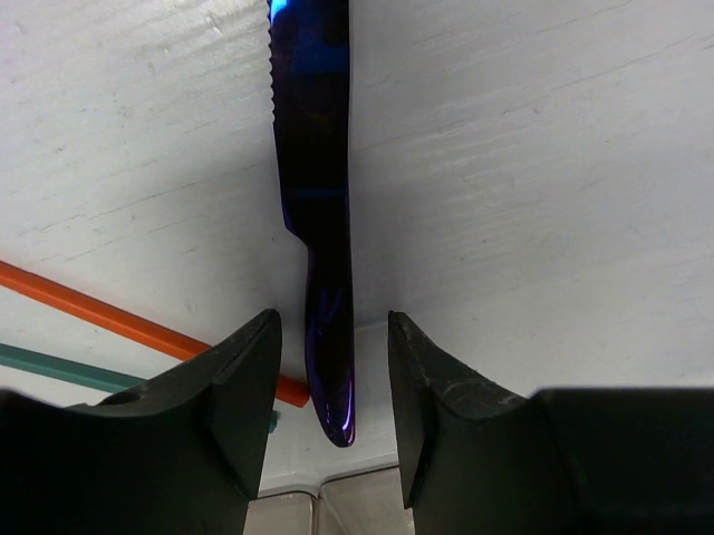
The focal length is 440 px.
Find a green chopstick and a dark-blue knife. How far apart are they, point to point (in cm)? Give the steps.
Green chopstick: at (50, 361), depth ≈ 15.6 cm
Dark-blue knife: at (315, 201), depth ≈ 12.3 cm
Gap in the image plane ≈ 11.1 cm
Depth gap = 15.6 - 12.3 = 3.3 cm
Straight-line distance = √(gap in the image plane² + depth gap²) = √(11.1² + 3.3²) = 11.6 cm
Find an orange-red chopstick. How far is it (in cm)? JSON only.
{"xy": [134, 318], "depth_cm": 14.7}
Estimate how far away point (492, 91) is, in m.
0.11
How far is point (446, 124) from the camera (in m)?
0.12
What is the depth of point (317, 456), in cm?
19.1
